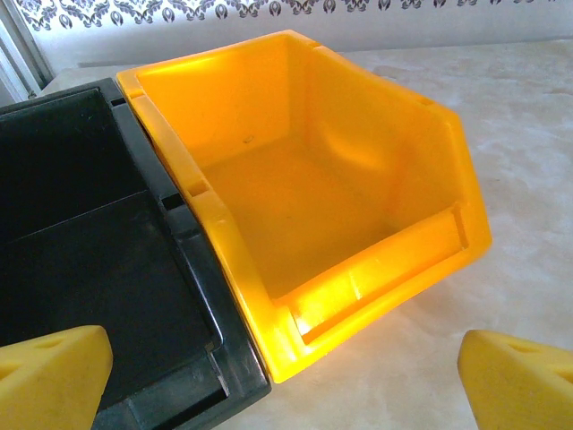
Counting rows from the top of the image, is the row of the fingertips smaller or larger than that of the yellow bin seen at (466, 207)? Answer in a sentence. The row number is larger for the fingertips.
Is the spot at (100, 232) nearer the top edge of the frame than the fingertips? Yes.
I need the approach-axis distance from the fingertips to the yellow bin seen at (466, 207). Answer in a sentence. The yellow bin seen at (466, 207) lies ahead of the gripper tips, along the gripper axis, by 7.5 centimeters.
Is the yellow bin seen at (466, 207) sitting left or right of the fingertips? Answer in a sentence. From the hand's current position, the yellow bin seen at (466, 207) is to the right.
